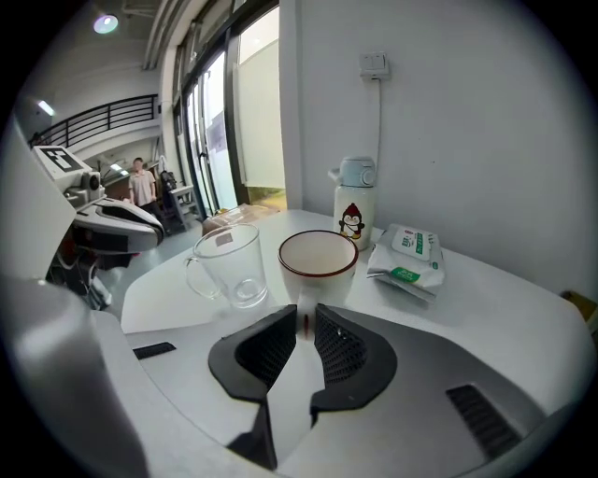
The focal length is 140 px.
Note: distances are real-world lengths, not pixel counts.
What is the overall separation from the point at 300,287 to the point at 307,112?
575 millimetres

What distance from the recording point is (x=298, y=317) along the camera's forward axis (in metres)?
0.102

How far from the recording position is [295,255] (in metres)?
0.147

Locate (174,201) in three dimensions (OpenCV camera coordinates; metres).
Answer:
(-2.426, -0.679, 2.061)

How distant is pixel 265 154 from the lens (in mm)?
1004

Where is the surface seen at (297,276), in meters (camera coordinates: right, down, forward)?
(-0.005, 0.033, 0.116)

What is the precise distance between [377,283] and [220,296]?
25.0cm

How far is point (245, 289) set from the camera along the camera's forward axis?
0.164 m

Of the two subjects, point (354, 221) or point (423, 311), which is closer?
point (423, 311)

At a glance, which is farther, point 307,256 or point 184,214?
point 184,214

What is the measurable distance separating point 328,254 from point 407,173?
1.257ft

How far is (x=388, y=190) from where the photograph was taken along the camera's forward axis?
38.3 centimetres

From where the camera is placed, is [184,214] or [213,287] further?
[184,214]

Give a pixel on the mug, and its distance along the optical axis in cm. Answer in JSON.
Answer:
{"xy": [319, 262], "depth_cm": 14.8}

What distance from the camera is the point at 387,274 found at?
0.169 m

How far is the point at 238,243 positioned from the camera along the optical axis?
19.2cm

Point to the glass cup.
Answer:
(229, 266)

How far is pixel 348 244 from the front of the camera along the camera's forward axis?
0.139 m

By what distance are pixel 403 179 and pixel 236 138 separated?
55.40 inches
